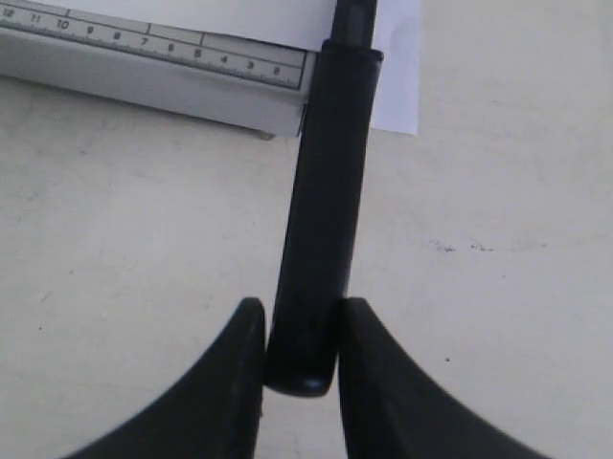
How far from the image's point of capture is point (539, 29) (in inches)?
9.79

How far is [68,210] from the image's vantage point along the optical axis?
19.1 centimetres

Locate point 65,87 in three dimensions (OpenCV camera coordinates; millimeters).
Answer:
(-99, -49, 201)

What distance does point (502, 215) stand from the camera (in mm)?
212

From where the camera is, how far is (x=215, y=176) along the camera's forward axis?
203mm

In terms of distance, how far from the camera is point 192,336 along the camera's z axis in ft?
0.595

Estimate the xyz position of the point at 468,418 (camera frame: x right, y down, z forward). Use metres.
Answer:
(0.025, 0.032, 0.071)

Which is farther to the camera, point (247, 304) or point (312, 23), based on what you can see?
point (312, 23)

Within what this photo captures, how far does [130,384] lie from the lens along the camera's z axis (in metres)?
0.174

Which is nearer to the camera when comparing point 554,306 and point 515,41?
point 554,306

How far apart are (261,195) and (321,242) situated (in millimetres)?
85

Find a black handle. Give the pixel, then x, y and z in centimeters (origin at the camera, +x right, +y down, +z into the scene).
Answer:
[321, 220], at (0.5, 0.5, 12.3)

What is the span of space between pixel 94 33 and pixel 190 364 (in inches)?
5.04

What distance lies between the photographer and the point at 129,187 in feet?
0.647

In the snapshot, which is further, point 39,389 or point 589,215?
point 589,215

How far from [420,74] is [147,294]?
16.1 centimetres

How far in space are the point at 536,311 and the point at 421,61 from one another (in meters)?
0.126

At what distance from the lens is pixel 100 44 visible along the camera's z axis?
17.5 cm
